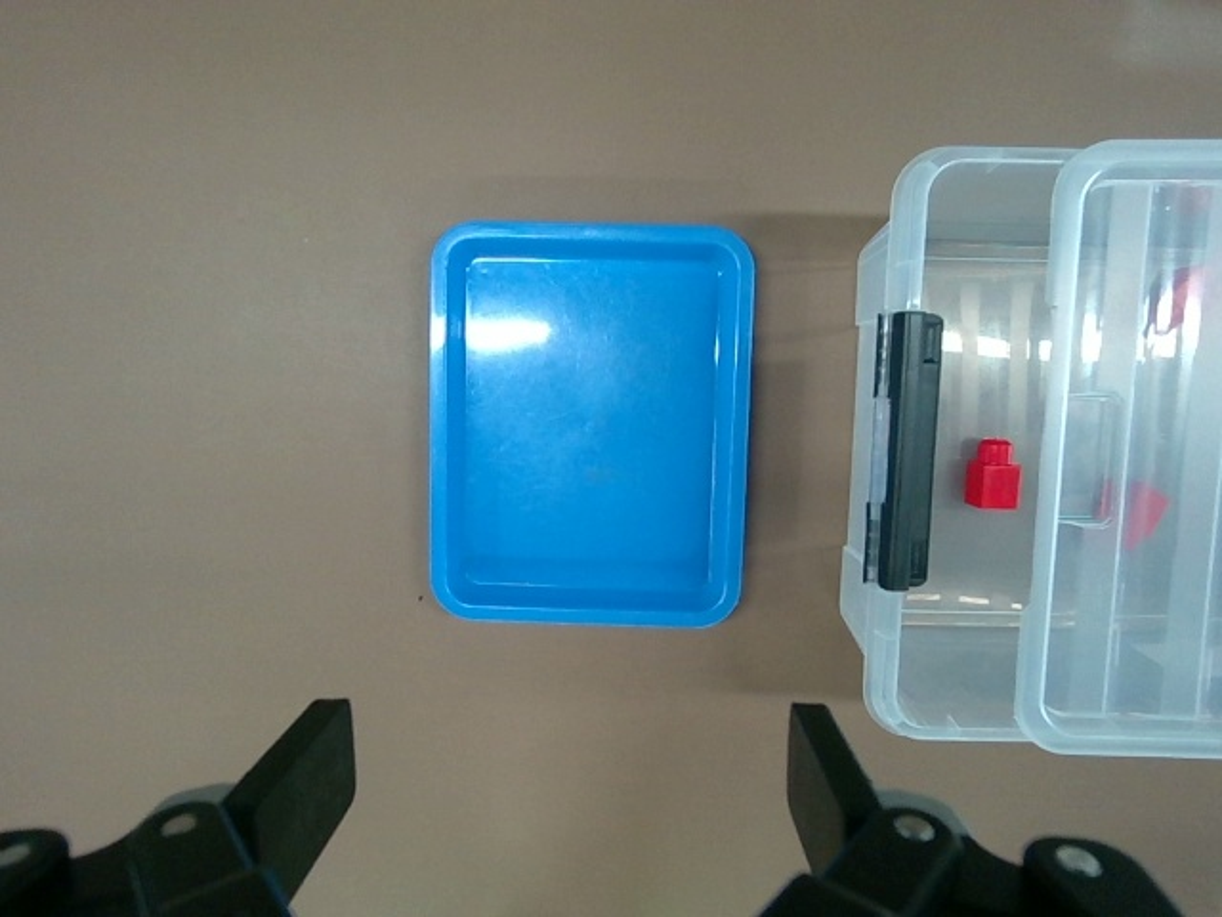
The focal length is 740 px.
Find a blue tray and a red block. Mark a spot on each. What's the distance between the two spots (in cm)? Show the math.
Blue tray: pixel (594, 449), depth ≈ 64.5 cm
Red block: pixel (991, 476), depth ≈ 60.5 cm
Offset across the image ≈ 32.8 cm
Depth offset = 64.5 - 60.5 = 4.0 cm
Straight-line distance = √(offset across the image² + depth offset²) = √(32.8² + 4.0²) = 33.0 cm
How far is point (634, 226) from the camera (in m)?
0.600
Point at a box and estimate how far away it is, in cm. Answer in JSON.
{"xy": [883, 652], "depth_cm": 49.2}
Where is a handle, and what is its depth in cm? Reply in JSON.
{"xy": [907, 449], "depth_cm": 47.1}
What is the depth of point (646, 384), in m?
0.638
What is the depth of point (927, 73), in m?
0.609
